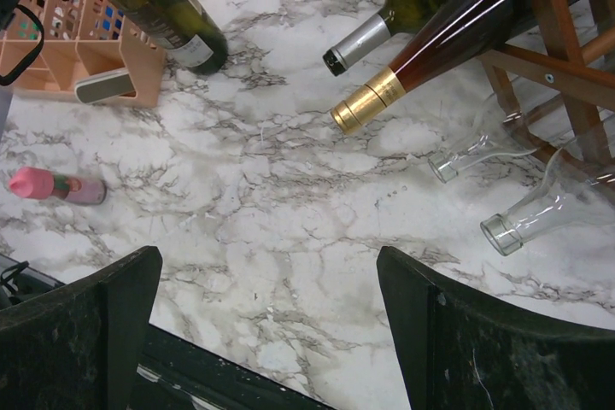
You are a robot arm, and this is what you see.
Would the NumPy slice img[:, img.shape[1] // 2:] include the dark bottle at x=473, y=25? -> yes
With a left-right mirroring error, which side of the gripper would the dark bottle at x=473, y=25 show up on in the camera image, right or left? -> left
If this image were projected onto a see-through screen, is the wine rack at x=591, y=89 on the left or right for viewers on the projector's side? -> right
